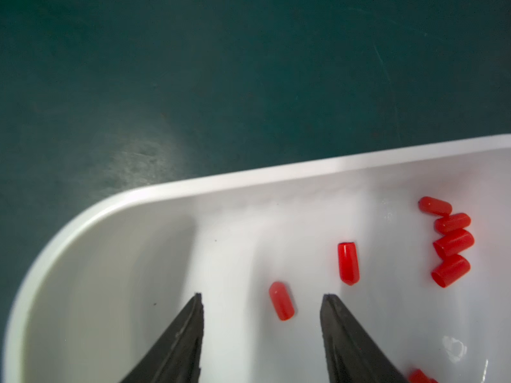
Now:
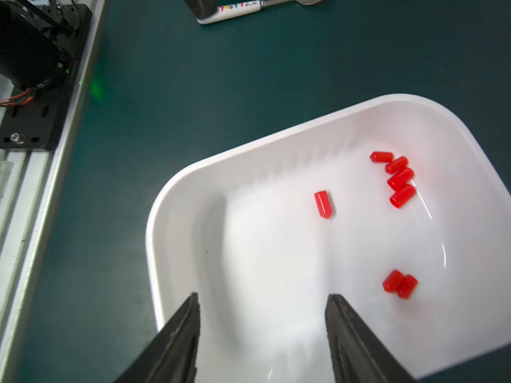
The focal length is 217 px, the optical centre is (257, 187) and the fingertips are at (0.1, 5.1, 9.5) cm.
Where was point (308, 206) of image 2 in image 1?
[324, 258]
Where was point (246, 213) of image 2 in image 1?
[228, 251]
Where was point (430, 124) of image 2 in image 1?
out of view
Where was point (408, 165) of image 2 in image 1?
[468, 228]
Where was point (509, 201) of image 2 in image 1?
out of view
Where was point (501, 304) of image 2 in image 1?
out of view
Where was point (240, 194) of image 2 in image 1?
[221, 221]
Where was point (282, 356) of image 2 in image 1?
out of view
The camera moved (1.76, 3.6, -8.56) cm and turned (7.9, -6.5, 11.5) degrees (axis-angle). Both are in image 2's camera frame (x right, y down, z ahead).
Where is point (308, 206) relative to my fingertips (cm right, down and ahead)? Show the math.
Match in image 1: (324, 258)
Lens distortion: small
Without the rotation = (324, 258) rotated by (-7.9, 6.5, -11.5) degrees = (374, 278)
Shift in y = 278 − 206 = 72 px
Pixels from centre = 278 − 187 = 91 px
Depth = (focal length × move down − pixels from centre × move ahead) ÷ shift = (217 × 3.6 − 91 × (-8.56)) ÷ 72 = (781.2 − (-778.96)) ÷ 72 = 1560.16 ÷ 72 = 21.7 cm
Right of the camera = (x − centre x) × depth ÷ focal length = (308 − 257) × 21.7 ÷ 217 = 5.1 cm
Down from the camera = (y − centre y) × depth ÷ focal length = (206 − 187) × 21.7 ÷ 217 = 1.9 cm
Offset = (right, down, depth) − fingertips = (5.1, 1.9, 21.7) − (0.1, 5.1, 9.5) = (5.0, -3.2, 12.2) cm
Between the fingers? no
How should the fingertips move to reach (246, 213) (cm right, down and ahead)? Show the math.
Match in image 1: (228, 251)
Lens distortion: small
Without the rotation = (228, 251) rotated by (-7.9, 6.5, -11.5) degrees = (269, 287)
Shift in y = 287 − 213 = 74 px
Pixels from centre = 287 − 187 = 100 px
Depth = (focal length × move down − pixels from centre × move ahead) ÷ shift = (217 × 3.6 − 100 × (-8.56)) ÷ 74 = (781.2 − (-856)) ÷ 74 = 1637.2 ÷ 74 = 22.1 cm
Right of the camera ≈ -1.1 cm
Down from the camera ≈ 2.5 cm
Offset = (right, down, depth) − fingertips = (-1.1, 2.5, 22.1) − (0.1, 5.1, 9.5) = (-1.2, -2.6, 12.6) cm
Between the fingers? no
